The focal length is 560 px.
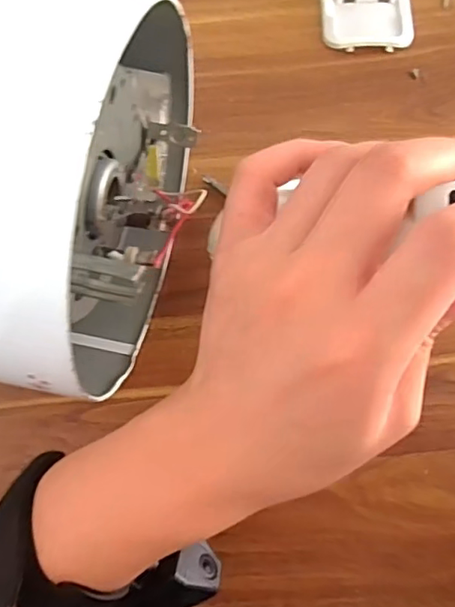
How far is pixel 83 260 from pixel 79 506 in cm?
11.7

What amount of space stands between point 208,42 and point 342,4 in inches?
4.56

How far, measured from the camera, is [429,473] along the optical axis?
0.35m

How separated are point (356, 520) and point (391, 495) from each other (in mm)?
26

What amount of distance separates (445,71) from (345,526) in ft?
1.13

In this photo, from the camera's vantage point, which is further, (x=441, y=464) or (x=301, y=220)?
(x=441, y=464)

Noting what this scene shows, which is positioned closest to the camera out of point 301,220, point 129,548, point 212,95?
point 301,220

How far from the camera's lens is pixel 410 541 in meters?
0.35

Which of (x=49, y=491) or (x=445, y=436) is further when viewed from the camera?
(x=445, y=436)

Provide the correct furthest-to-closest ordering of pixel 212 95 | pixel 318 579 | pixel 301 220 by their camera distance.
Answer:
pixel 212 95, pixel 318 579, pixel 301 220

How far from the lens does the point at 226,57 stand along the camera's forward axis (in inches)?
17.18

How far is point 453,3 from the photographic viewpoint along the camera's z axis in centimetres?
44.5

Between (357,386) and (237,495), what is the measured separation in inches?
3.06

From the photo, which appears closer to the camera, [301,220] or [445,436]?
[301,220]

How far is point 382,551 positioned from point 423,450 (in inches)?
2.53

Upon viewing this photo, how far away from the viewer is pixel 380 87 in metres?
0.43

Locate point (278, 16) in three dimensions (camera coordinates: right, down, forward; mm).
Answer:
(43, -244, 453)

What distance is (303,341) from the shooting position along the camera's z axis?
170mm

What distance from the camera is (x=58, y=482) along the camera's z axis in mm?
248

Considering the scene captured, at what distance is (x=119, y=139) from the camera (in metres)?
0.31

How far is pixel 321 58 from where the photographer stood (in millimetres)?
436

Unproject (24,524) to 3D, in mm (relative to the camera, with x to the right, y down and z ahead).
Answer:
(-83, 90, 239)

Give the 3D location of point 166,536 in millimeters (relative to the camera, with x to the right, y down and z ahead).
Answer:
(-24, 90, 226)
